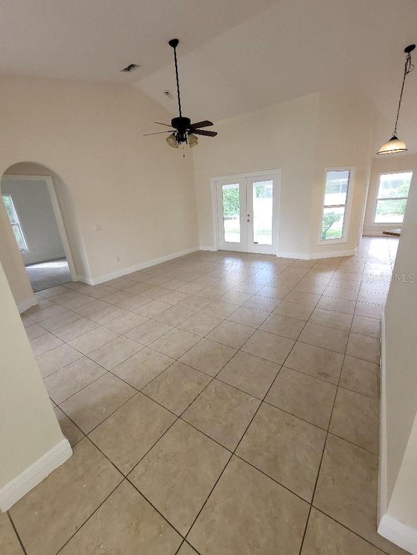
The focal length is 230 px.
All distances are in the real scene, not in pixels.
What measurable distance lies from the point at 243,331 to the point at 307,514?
1.65 m

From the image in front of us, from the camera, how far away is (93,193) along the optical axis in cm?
444

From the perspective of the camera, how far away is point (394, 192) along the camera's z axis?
304 inches

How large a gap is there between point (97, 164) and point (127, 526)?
5.01 meters

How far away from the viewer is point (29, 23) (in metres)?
2.57

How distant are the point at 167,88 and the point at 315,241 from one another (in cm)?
452

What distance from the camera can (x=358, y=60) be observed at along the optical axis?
3.57 m

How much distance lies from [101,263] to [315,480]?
15.4ft

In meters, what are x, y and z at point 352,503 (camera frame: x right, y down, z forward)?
(0.72, 1.13, 1.16)

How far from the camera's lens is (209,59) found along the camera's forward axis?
3920 millimetres

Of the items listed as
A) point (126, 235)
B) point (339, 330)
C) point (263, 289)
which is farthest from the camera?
point (126, 235)

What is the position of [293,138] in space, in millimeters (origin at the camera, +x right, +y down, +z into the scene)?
(1795, -2930, 4902)

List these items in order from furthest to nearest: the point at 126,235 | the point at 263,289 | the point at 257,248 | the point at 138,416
the point at 257,248 > the point at 126,235 > the point at 263,289 > the point at 138,416

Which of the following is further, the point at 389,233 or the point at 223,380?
the point at 389,233

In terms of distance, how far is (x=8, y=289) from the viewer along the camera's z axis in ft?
3.59

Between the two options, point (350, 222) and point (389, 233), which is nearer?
point (389, 233)

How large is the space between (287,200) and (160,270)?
11.0ft

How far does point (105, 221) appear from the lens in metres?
4.69

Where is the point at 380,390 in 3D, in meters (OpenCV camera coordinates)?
(1.34, 0.88, 1.81)

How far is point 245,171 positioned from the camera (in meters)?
5.75

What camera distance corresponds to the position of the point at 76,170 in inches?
164

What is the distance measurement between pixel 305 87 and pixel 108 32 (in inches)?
132
